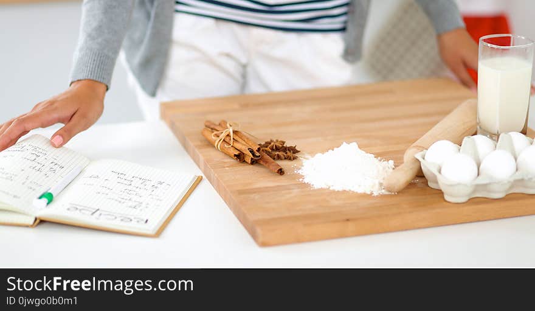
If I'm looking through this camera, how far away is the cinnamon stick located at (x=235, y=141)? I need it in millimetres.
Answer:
1252 millimetres.
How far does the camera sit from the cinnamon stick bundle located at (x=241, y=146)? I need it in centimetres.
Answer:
123.1 centimetres.
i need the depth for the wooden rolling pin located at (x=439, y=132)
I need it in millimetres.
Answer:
1217 millimetres.
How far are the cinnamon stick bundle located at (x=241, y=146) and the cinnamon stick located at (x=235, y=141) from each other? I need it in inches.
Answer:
1.0 inches.
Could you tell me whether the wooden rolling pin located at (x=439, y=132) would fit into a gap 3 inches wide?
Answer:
Yes.
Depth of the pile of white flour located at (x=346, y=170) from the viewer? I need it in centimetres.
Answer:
115.2 centimetres.
